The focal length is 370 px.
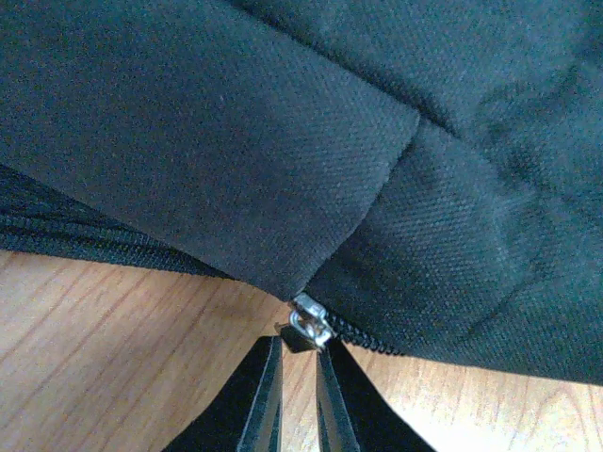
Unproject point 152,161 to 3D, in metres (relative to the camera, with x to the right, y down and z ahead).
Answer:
(-0.025, -0.011, 0.062)

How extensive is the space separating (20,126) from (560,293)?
9.4 centimetres

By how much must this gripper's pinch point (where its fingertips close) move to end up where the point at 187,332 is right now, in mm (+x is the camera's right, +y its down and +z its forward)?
(-34, -3, 16)

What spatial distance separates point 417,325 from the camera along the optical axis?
0.060 metres

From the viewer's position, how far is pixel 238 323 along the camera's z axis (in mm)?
117

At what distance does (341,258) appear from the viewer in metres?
0.060

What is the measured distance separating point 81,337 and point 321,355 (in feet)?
0.226

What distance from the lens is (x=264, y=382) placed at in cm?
7.0

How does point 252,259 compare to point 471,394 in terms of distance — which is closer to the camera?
point 252,259

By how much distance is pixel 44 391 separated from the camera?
0.095 metres

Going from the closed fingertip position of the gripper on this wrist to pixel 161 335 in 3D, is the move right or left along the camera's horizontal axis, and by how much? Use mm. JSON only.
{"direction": "left", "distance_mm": 41}

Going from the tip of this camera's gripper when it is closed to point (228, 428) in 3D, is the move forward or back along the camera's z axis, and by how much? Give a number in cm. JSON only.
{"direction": "back", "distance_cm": 4.0}

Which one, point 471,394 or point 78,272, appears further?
point 471,394

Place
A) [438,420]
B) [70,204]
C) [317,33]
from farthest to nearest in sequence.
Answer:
1. [438,420]
2. [70,204]
3. [317,33]

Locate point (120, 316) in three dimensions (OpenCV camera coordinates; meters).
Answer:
(-0.052, 0.026, 0.108)

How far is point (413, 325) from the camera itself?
0.060 m

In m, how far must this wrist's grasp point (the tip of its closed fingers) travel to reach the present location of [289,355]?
0.024

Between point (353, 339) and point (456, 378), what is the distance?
8.4cm

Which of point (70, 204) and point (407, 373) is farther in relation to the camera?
point (407, 373)

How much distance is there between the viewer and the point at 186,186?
0.206 ft

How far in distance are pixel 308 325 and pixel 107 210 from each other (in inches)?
1.84

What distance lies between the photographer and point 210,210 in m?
0.064

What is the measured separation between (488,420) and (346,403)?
0.098 meters

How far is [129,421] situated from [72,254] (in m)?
0.049

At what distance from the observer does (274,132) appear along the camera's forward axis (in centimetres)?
5.1

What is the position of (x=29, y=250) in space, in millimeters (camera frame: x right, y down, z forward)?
(-76, 6, 103)

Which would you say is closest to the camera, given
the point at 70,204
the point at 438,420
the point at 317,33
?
the point at 317,33
